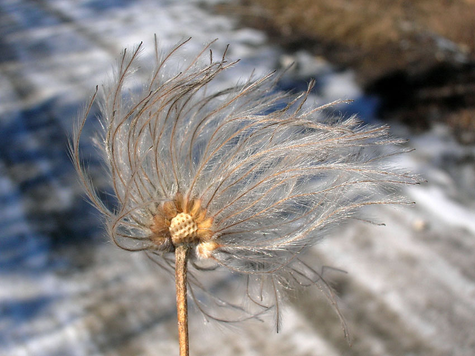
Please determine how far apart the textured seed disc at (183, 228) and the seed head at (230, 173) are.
0.4 in
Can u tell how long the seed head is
1.9 in
